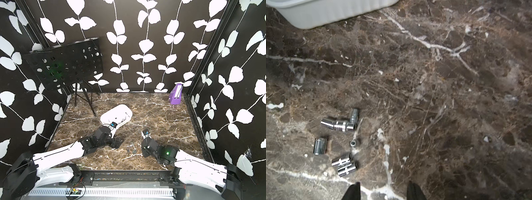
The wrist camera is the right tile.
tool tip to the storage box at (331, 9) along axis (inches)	8
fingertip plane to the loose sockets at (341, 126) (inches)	5
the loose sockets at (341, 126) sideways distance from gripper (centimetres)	left: 6
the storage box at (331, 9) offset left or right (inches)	left: 3
